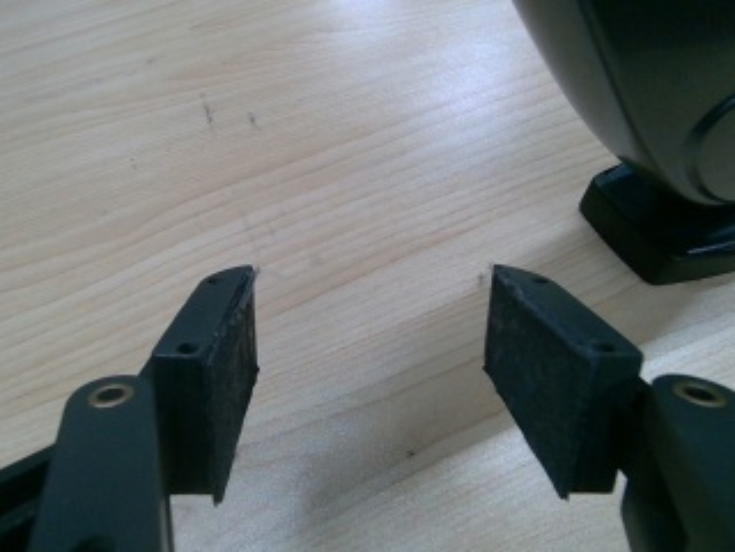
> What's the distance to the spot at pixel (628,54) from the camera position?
9.9 centimeters
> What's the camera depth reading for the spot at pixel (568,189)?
21.0 centimeters
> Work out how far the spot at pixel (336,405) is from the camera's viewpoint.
15.9 centimeters
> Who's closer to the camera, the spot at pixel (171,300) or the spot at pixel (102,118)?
The spot at pixel (171,300)
